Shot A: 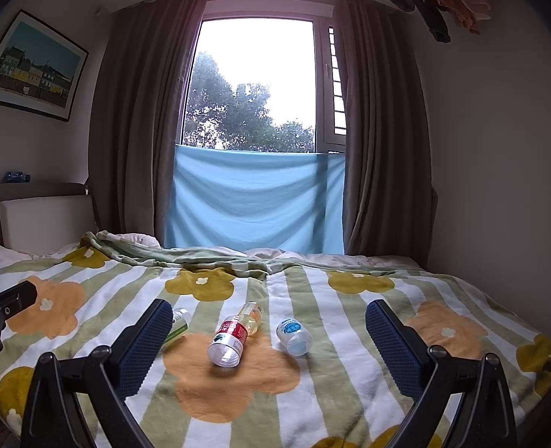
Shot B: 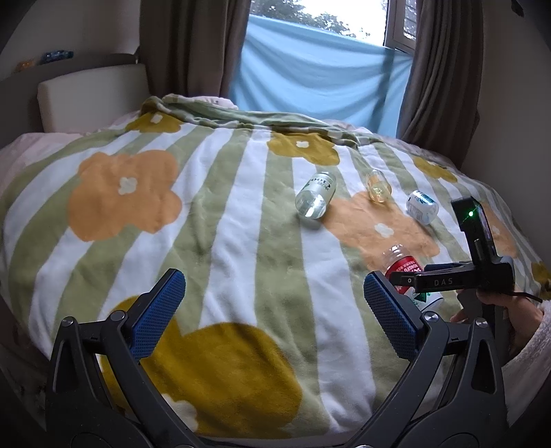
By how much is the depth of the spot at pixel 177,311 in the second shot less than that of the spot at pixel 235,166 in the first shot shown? 42.2 in
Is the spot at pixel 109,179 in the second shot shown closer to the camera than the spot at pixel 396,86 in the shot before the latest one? yes
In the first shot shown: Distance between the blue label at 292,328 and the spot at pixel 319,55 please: 62.6 in
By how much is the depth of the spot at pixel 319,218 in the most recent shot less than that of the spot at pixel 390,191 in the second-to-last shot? 30.0 in
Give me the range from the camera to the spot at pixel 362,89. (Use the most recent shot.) 40.8 in
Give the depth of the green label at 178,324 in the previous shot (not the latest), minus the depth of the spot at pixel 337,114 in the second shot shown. -28.0 in
